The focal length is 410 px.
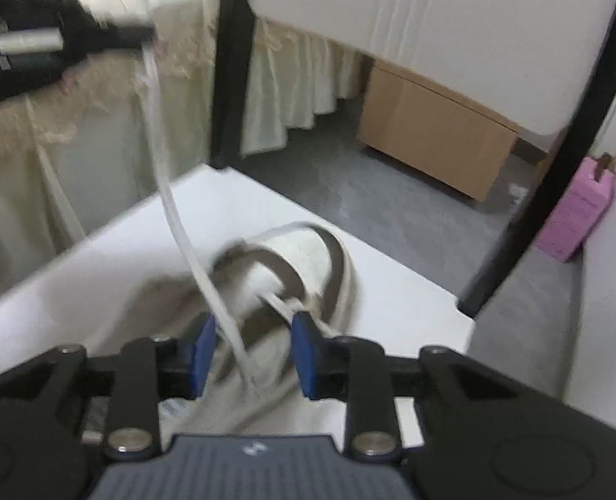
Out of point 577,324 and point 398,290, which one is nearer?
point 398,290

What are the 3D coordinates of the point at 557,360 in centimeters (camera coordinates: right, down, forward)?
(60.1, 26.6, 83.3)

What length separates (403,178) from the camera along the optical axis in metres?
1.13

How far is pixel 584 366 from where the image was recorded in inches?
26.60

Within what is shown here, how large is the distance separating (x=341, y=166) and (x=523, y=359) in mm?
687

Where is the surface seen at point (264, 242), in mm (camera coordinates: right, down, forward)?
(-33, -6, 315)

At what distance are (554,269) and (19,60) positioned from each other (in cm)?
120.3

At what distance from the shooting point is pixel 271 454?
0.06 m

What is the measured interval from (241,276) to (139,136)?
14.84 inches

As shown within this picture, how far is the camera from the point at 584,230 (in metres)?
0.92

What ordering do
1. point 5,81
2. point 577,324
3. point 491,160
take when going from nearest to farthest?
point 5,81, point 577,324, point 491,160

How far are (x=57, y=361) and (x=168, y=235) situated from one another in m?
0.32

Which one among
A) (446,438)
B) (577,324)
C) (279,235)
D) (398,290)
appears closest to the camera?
(446,438)

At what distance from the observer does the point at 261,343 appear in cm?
26.0

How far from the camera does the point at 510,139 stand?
0.90m

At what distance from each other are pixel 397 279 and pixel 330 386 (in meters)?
0.31

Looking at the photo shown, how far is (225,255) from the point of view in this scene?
0.29 m

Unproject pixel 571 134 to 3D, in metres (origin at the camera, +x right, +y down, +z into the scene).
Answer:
(0.193, -0.078, 0.247)

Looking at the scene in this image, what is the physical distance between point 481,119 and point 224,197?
2.419ft

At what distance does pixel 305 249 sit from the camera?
0.32 metres

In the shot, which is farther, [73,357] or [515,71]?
[515,71]

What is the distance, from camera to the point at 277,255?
0.991 feet

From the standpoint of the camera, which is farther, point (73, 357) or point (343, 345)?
point (343, 345)
